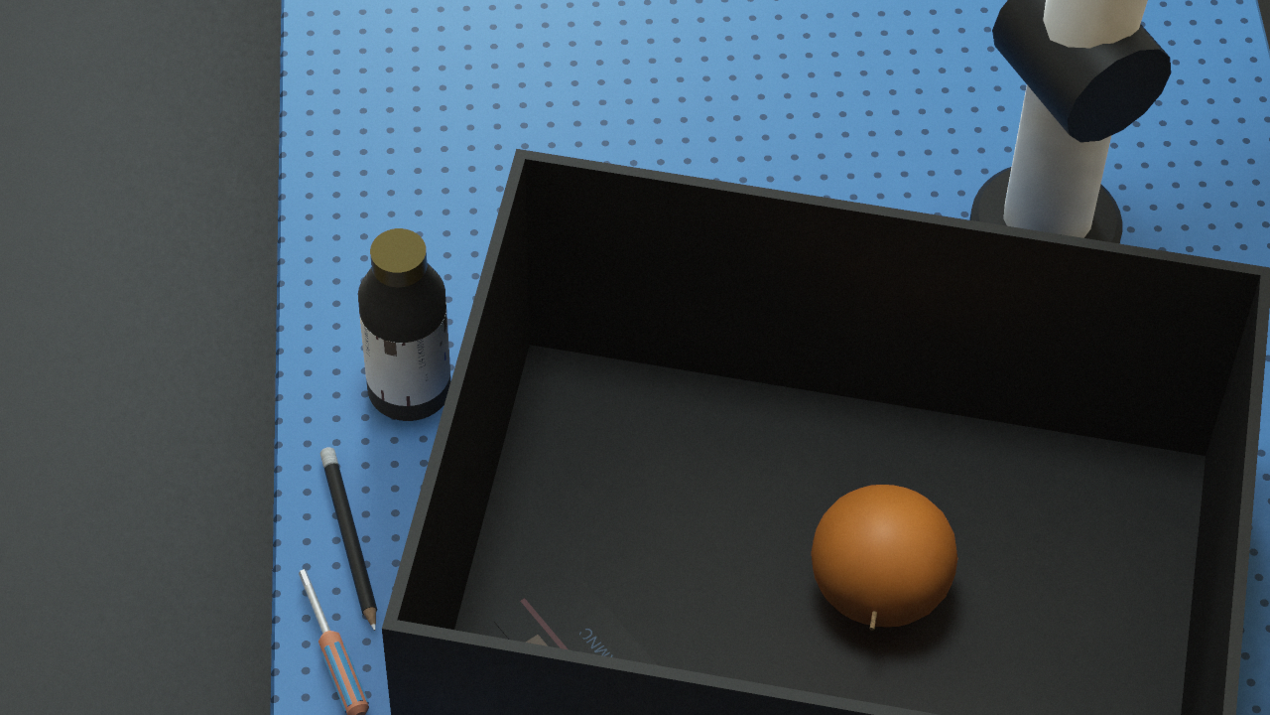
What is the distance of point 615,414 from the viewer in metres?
1.677

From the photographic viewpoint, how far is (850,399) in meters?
1.685

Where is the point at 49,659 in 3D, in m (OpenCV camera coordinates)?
(-0.461, 0.238, 2.334)

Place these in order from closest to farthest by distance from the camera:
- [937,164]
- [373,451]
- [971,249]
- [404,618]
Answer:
[404,618] → [971,249] → [373,451] → [937,164]

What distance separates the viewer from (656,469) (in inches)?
65.18

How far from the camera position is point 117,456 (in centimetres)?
244.8

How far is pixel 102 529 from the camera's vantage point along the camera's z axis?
240.6 cm

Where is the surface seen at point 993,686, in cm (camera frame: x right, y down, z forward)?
(19.1, 17.5, 157.7)

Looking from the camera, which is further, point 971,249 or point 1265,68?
point 1265,68

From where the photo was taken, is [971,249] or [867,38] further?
[867,38]

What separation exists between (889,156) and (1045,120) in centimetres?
18.3

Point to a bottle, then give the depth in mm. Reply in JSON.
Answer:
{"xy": [404, 329], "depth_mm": 1605}

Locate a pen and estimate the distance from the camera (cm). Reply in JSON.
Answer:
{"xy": [349, 535], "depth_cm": 162.1}

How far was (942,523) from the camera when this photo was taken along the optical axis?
1561mm

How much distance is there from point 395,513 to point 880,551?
27.8cm

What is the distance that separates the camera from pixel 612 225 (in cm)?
160.1

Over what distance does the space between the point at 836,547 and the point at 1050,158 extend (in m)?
0.261

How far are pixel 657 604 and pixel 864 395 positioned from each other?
0.180 meters

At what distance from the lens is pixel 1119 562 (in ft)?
5.328
